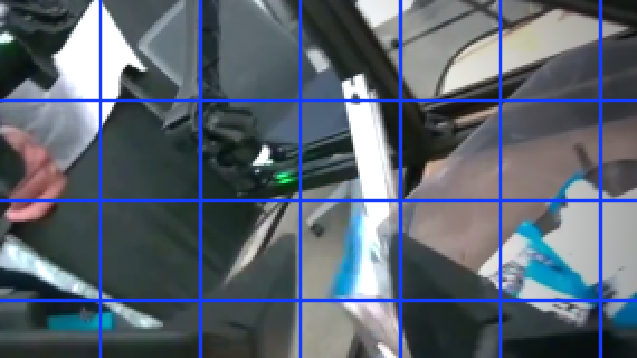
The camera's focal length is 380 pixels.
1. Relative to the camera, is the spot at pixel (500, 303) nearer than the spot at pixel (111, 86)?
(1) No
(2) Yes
(2) Yes
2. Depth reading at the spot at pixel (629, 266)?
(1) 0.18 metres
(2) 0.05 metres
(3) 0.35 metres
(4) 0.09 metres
(1) 0.18 metres
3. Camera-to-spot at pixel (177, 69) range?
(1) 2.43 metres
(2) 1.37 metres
(2) 1.37 metres
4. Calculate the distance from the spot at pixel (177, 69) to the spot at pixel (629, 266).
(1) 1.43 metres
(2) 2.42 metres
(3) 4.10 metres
(1) 1.43 metres
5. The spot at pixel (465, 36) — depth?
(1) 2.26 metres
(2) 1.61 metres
(1) 2.26 metres
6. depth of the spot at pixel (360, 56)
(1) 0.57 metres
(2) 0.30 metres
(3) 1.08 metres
(2) 0.30 metres
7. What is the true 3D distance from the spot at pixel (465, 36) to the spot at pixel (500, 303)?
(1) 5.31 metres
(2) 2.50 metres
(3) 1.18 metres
(2) 2.50 metres
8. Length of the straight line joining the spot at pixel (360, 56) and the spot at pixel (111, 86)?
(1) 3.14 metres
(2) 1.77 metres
(2) 1.77 metres
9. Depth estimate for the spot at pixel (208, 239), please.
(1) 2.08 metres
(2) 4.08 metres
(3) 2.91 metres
(1) 2.08 metres
